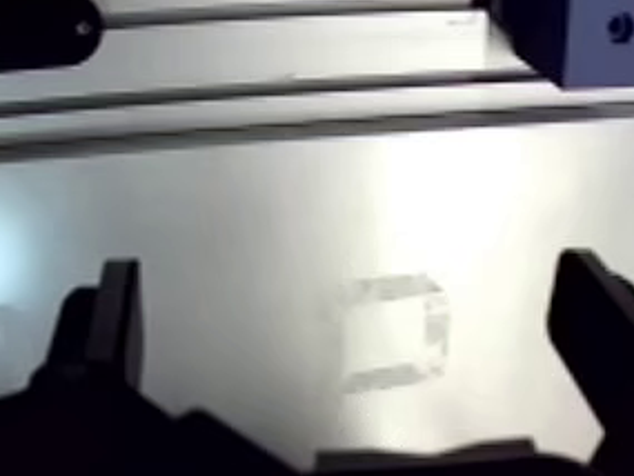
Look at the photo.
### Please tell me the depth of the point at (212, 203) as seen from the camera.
It's 54.3 cm away.

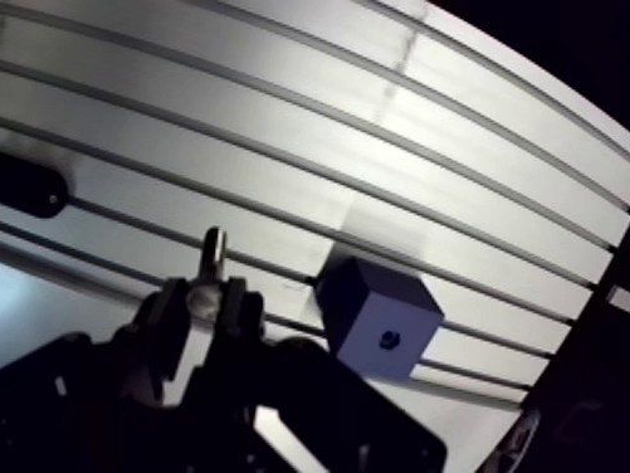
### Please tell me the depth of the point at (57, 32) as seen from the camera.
It's 33.6 cm away.

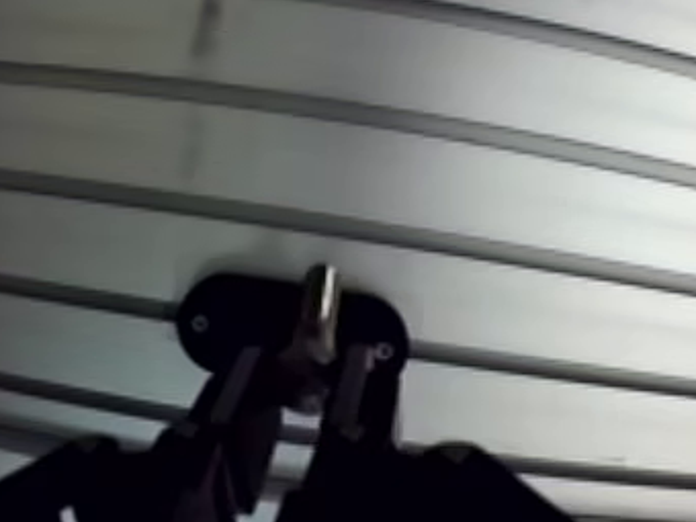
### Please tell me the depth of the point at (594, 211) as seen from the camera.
It's 33.7 cm away.

